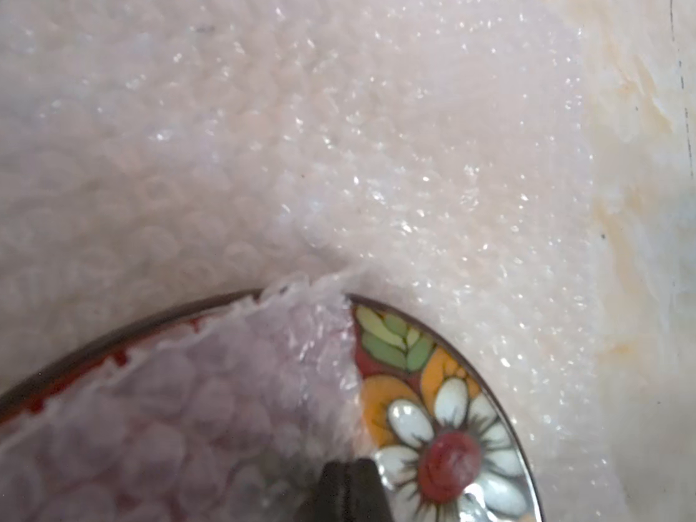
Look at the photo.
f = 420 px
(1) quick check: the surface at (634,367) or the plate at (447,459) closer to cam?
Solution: Of the surface at (634,367) and the plate at (447,459), the camera is closer to the plate at (447,459).
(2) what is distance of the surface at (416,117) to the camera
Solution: The surface at (416,117) has a depth from the camera of 13.2cm.
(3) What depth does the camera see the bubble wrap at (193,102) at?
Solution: The bubble wrap at (193,102) appears at a camera distance of 9.4cm.
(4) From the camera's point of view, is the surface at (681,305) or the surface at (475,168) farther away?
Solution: In terms of distance to the camera, between the surface at (475,168) and the surface at (681,305) the larger belongs to the surface at (681,305).
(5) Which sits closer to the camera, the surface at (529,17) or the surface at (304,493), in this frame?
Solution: When the surface at (529,17) and the surface at (304,493) are compared by distance to the camera, the closer is the surface at (304,493).
